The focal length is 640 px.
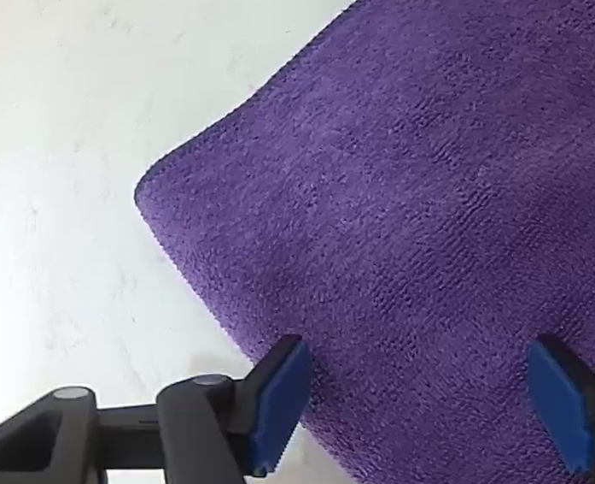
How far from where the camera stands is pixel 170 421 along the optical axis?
0.300 ft

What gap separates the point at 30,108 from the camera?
206 millimetres

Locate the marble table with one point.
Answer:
(80,61)

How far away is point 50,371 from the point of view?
16.9 cm

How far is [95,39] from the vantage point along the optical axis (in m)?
0.206

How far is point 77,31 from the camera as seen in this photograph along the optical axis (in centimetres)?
21.1

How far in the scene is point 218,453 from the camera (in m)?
0.082
